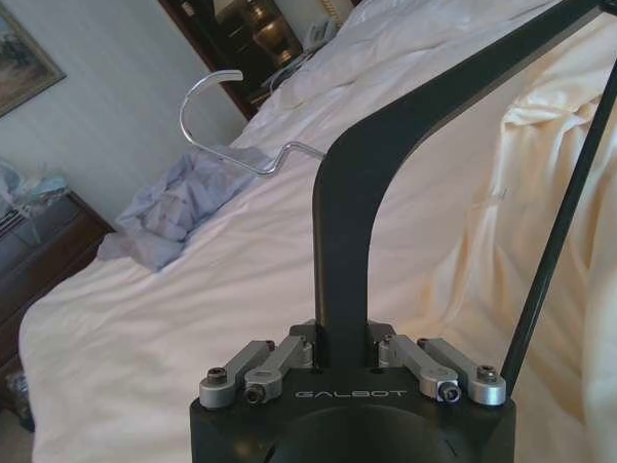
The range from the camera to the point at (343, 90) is 111.0 cm.
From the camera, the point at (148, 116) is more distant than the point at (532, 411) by 291.4 cm.
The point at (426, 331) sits 30.1 cm from the camera.
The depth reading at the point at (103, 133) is 295.3 cm.
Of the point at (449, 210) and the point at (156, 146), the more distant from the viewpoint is the point at (156, 146).
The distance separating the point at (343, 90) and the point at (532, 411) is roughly 101.2 cm.
